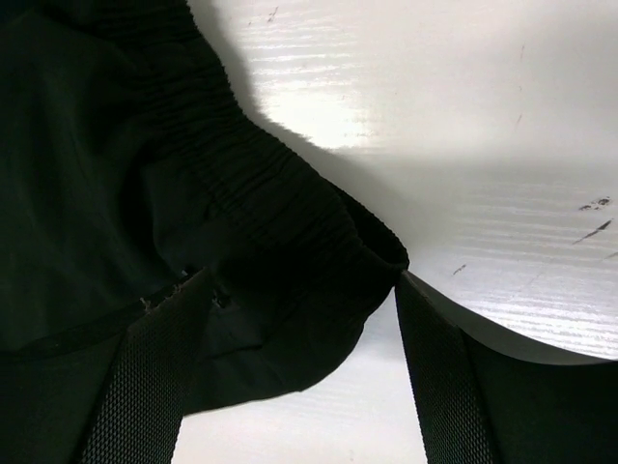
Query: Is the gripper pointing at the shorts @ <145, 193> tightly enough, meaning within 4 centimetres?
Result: No.
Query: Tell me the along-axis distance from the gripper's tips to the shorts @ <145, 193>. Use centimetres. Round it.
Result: 4 centimetres.
